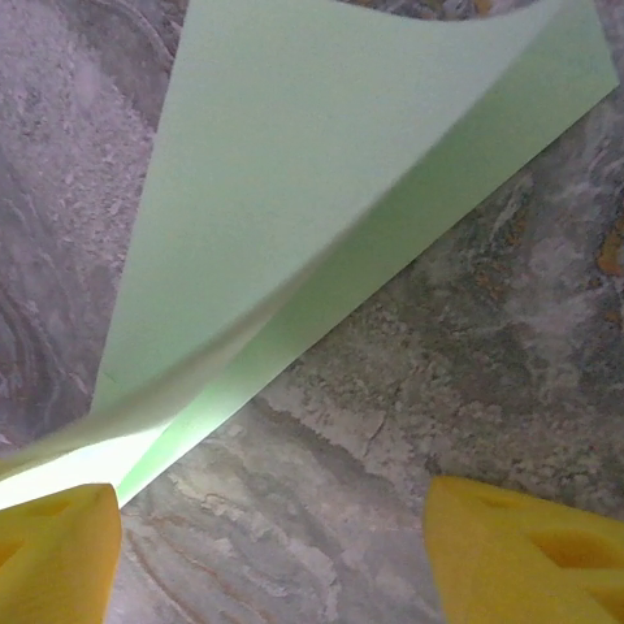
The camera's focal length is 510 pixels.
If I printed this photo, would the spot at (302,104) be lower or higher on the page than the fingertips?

The spot at (302,104) is higher in the photo.

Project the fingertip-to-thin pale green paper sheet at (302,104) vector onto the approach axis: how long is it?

The gripper's remaining advance to be level with the thin pale green paper sheet at (302,104) is 37 millimeters.

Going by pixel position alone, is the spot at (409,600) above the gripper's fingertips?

No.

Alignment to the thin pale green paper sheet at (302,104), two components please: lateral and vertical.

To aim the arm at the thin pale green paper sheet at (302,104), jog it 6 millimeters to the right and 66 millimeters up.

